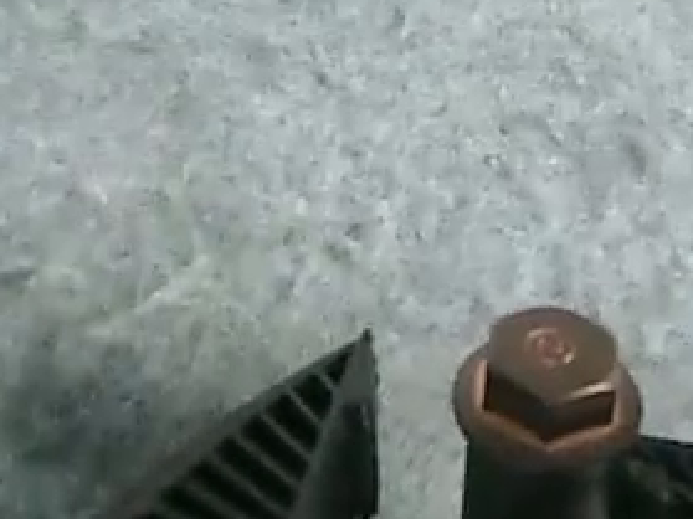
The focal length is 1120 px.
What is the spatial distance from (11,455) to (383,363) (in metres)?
0.066

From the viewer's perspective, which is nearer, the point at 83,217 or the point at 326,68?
the point at 83,217

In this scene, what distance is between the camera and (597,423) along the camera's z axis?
113 mm

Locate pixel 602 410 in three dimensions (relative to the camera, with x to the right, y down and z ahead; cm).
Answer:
(2.6, 1.5, 11.2)

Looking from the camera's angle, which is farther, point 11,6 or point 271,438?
point 11,6

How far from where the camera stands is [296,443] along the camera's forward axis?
118 millimetres

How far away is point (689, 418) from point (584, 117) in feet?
0.252

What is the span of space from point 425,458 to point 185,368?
45mm

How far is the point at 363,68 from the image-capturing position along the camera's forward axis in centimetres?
24.7

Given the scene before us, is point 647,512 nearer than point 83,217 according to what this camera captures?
Yes

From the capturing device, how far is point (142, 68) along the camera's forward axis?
0.226m

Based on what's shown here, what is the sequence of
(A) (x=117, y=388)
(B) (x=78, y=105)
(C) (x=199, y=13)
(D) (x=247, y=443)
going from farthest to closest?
(C) (x=199, y=13) > (B) (x=78, y=105) > (A) (x=117, y=388) > (D) (x=247, y=443)

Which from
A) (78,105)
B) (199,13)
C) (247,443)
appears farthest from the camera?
(199,13)

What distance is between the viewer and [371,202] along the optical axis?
0.747 ft

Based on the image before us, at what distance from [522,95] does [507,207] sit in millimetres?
34

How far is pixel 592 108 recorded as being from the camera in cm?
26.3

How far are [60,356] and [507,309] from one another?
0.283 ft

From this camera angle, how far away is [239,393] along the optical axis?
0.646ft

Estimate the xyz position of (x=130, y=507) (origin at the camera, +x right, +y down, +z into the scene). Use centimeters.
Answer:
(-2.0, 2.3, 10.6)

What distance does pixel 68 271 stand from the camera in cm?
19.8

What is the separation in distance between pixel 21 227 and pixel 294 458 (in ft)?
0.335

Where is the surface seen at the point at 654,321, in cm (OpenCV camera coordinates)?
(6.5, 1.3, 23.5)

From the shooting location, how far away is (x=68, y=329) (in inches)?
7.61
